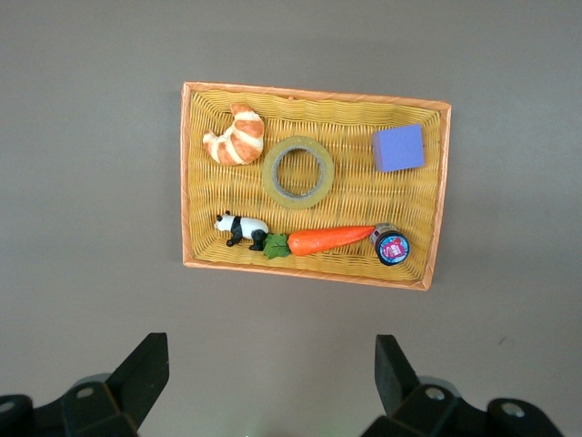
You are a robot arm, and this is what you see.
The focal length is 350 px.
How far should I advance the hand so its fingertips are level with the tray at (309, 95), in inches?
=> 14.5 inches
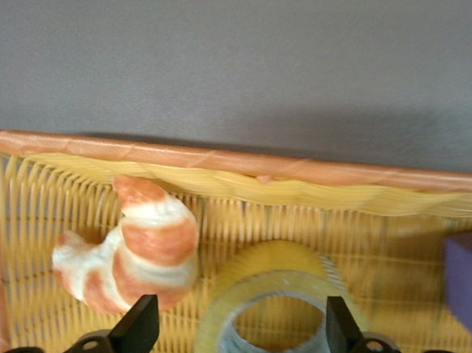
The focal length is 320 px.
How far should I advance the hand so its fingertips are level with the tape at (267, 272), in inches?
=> 0.9 inches
